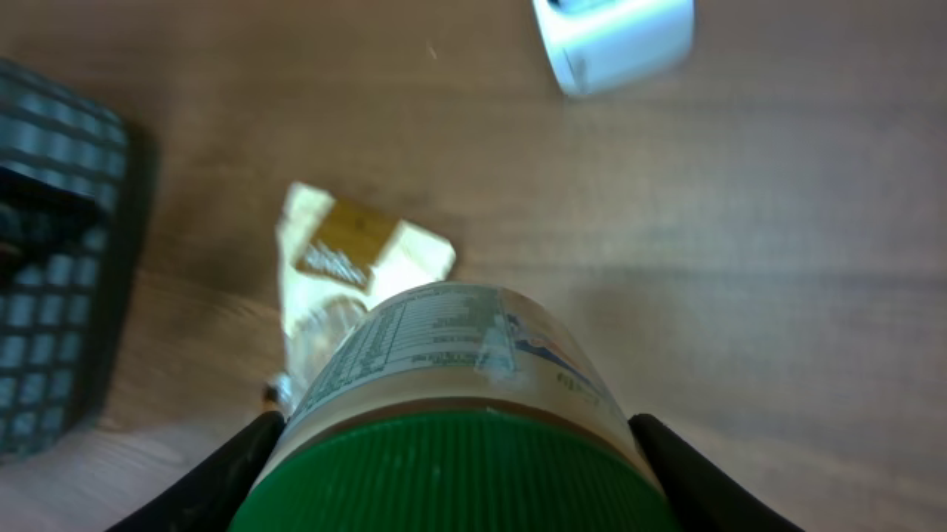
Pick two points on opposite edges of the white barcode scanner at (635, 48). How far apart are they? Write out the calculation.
Real size ≈ 9.8 cm
Edge pixels: (546, 48), (690, 48)
Apparent size = 690 - 546 = 144 px
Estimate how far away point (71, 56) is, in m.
0.586
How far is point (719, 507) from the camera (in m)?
0.062
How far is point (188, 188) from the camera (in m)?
0.488
